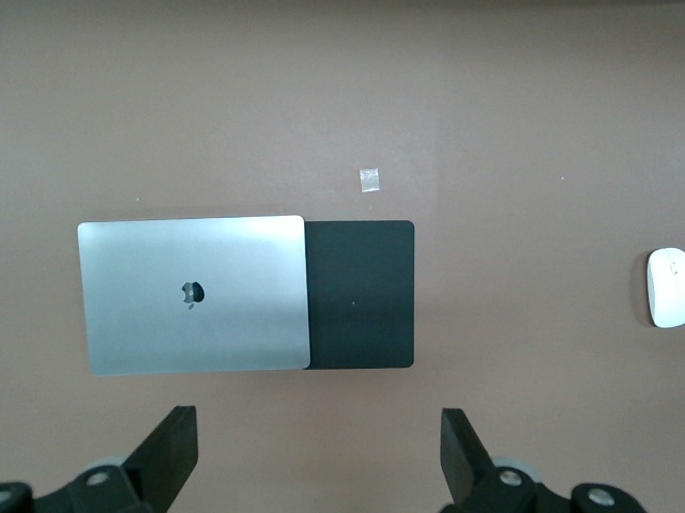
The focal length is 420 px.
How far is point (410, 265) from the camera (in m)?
0.57
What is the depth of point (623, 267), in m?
0.58
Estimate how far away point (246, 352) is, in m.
0.57
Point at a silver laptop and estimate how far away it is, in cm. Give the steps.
Pixel: (186, 294)
Opposite edges: (83, 299), (306, 291)
Apparent span = sqrt((306 - 83)^2 + (299 - 291)^2) = 223 px
Real span ≈ 30.2 cm
Distance from the camera = focal length * real span / apparent span = 420 * 30.2 / 223 = 56.9 cm
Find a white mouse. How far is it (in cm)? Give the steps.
Pixel: (667, 262)
Opposite edges: (665, 248), (665, 327)
Apparent span = 327 - 248 = 79 px
Real span ≈ 11.2 cm
Distance from the camera = focal length * real span / apparent span = 420 * 11.2 / 79 = 59.5 cm
